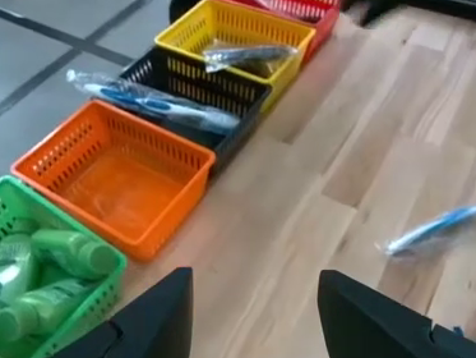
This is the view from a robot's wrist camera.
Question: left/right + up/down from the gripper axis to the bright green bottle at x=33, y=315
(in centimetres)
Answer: You'd move 13.3 cm left and 9.4 cm down.

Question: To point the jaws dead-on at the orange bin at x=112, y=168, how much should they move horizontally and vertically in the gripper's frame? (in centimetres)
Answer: Shift 12.3 cm left and 3.9 cm down.

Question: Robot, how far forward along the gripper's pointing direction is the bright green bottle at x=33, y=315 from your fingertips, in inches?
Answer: 5.4 in along the approach axis.

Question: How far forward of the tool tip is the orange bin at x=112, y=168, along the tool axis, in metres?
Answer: 0.330 m from the fingertips.

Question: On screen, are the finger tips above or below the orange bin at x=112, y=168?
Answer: In the camera image, the finger tips are below the orange bin at x=112, y=168.

